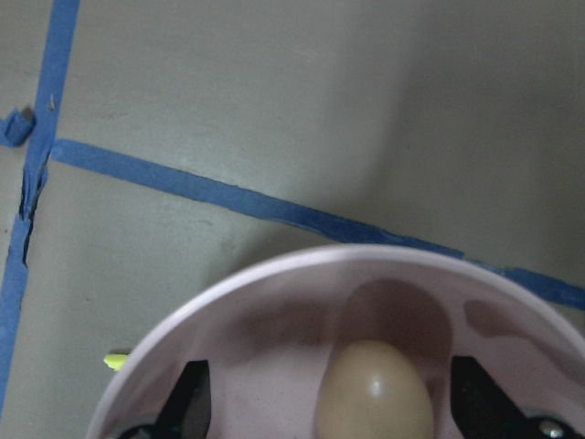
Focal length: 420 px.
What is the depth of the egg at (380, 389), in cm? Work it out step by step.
Actual span ~ 3.9 cm
Opposite edges: (320, 389), (426, 389)
Span in pixels = 426 - 320 = 106 px
Distance from the camera = focal length * actual span / span in pixels = 420 * 3.9 / 106 = 15.5 cm
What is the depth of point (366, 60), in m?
0.163
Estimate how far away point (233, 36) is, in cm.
16.1
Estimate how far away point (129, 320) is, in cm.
17.8
